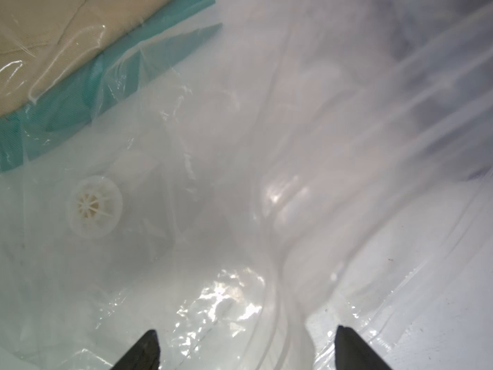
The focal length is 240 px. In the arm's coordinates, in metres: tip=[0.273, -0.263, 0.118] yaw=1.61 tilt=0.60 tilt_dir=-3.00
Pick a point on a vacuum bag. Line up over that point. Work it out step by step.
Vacuum bag: pixel (209, 236)
Spot straight below the gripper: (260, 286)
Gap right in the picture ≈ -0.045 m
Gap up in the picture ≈ 0.040 m
Picture right, in the arm's axes = (cos(yaw), sin(yaw)) = (cos(1.61), sin(1.61)) = (-0.039, 0.999)
Picture up, in the arm's axes = (-sin(yaw), cos(yaw)) = (-0.999, -0.039)
Move = gap right × picture right + gap up × picture up = -0.045 × (-0.039, 0.999) + 0.040 × (-0.999, -0.039) = (-0.038, -0.047) m
Target = tip + move = (0.273, -0.263) + (-0.038, -0.047) = (0.235, -0.310) m
Length of the move = √((-0.038)² + (-0.047)²) = 0.060 m
Lined up to begin with (within 0.02 m)? 0.060 ≥ 0.02, so no
